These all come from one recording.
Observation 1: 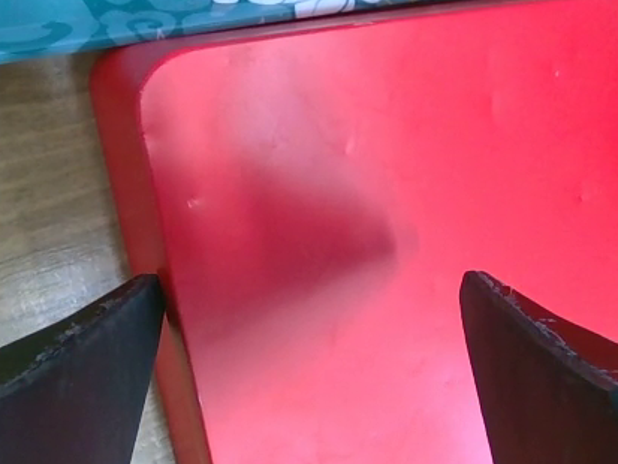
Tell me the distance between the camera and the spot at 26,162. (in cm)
17.3 centimeters.
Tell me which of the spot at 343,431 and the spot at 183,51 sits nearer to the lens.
The spot at 183,51.
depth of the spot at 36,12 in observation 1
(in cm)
16.1 centimeters.
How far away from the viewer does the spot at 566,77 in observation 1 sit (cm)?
17.8 centimeters.
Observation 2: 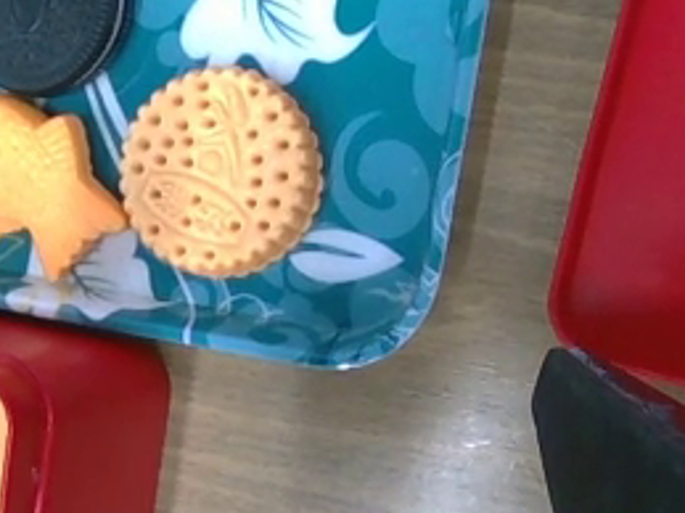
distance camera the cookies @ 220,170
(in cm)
23.7 centimeters.
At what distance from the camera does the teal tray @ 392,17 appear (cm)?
23.8 centimeters.
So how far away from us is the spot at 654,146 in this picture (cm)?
22.3 centimeters.
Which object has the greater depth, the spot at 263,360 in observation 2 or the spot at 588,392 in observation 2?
The spot at 263,360 in observation 2.
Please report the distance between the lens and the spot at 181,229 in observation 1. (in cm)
13.1 centimeters.
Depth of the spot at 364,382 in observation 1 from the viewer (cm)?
16.6 centimeters.
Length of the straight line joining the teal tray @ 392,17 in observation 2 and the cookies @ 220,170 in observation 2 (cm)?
5.1 centimeters.
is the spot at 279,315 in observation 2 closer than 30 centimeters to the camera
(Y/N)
Y.
